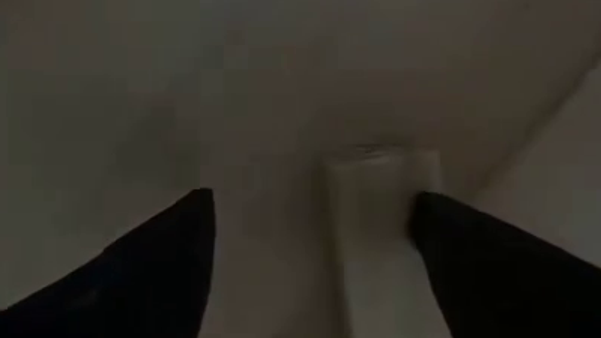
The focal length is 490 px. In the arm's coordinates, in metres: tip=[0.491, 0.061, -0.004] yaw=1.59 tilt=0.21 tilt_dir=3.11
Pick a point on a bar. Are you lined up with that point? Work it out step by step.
Bar: pixel (376, 259)
Going straight down, the gripper lands at: (319, 208)
Error right in the image ≈ 0.012 m
Error up in the image ≈ -0.009 m
Image right, in the arm's axes = (cos(yaw), sin(yaw)) = (cos(1.59), sin(1.59)) = (-0.019, 1.000)
Image up, in the arm's axes = (-sin(yaw), cos(yaw)) = (-1.000, -0.019)
Move = error right × image right + error up × image up = 0.012 × (-0.019, 1.000) + (-0.009) × (-1.000, -0.019) = (0.009, 0.012) m
New position = tip + move = (0.491, 0.061) + (0.009, 0.012) = (0.500, 0.073) m
Length of the move = √(0.009² + 0.012²) = 0.015 m
Lined up (within 0.02 m)? 0.015 < 0.02, so yes
